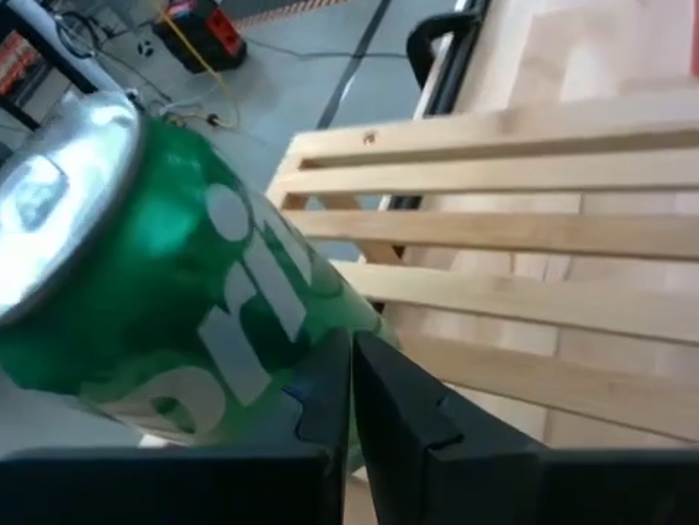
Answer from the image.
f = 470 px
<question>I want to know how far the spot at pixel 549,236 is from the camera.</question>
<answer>About 171 mm.</answer>
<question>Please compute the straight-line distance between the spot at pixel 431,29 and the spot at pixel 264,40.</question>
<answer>I get 2551 mm.</answer>
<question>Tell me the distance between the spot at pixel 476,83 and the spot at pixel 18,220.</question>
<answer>Roughly 472 mm in a straight line.</answer>
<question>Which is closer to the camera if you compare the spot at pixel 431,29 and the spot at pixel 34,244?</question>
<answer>The closer one is the spot at pixel 34,244.</answer>
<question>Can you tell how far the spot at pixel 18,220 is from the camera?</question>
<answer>Looks like 81 mm.</answer>
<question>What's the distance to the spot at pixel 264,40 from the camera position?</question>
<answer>The camera is 2755 mm from the spot at pixel 264,40.</answer>
